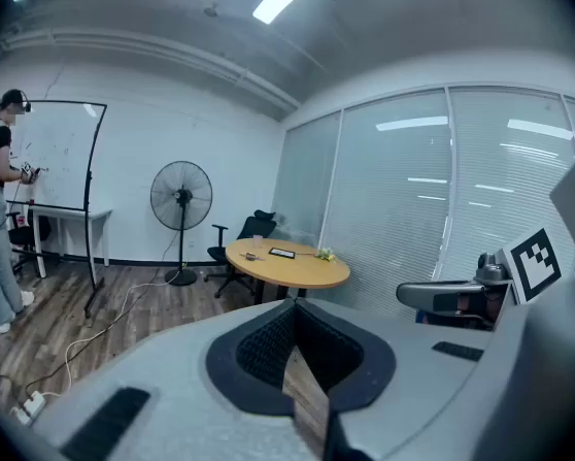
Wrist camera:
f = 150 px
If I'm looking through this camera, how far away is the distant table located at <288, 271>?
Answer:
899 millimetres
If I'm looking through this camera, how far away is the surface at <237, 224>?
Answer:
2346 millimetres
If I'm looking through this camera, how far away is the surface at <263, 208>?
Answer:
2504 millimetres
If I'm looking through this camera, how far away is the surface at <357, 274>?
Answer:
1271 millimetres
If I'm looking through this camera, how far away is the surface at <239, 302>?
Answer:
1589 millimetres
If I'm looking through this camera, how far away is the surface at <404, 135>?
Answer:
966 millimetres
